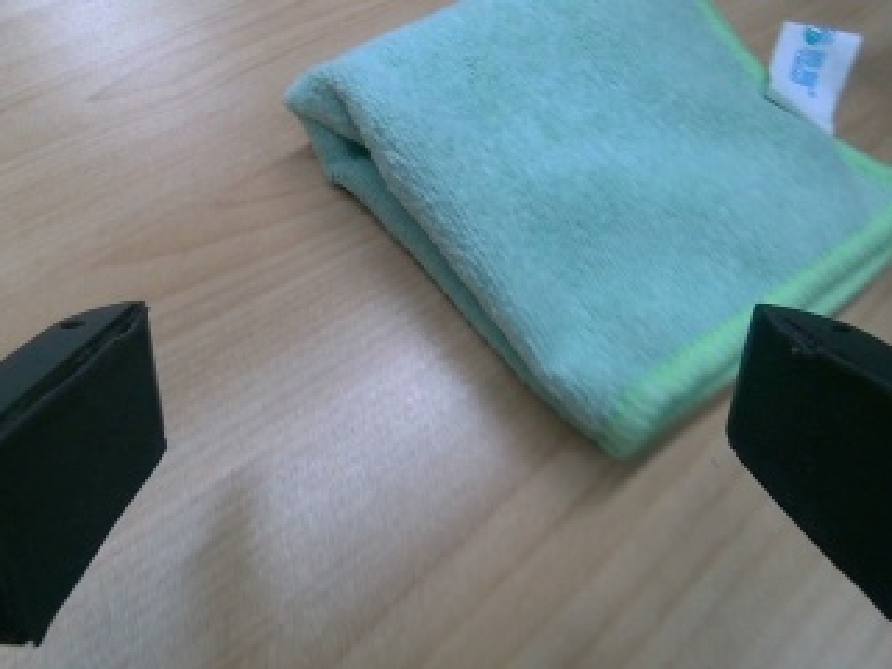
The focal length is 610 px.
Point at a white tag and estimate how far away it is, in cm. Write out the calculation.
Position in the image: (815, 54)
Endpoints: (774, 61), (843, 83)
Span in the image = sqrt((843 - 774)^2 + (83 - 61)^2) = 72 px
True span: about 2.0 cm
Distance from the camera = focal length * true span / span in the image = 610 * 2.0 / 72 = 16.9 cm
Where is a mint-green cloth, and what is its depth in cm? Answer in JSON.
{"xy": [556, 137], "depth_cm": 14.7}
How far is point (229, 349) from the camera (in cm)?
14.2
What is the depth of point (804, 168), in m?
0.16
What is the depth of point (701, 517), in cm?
13.0
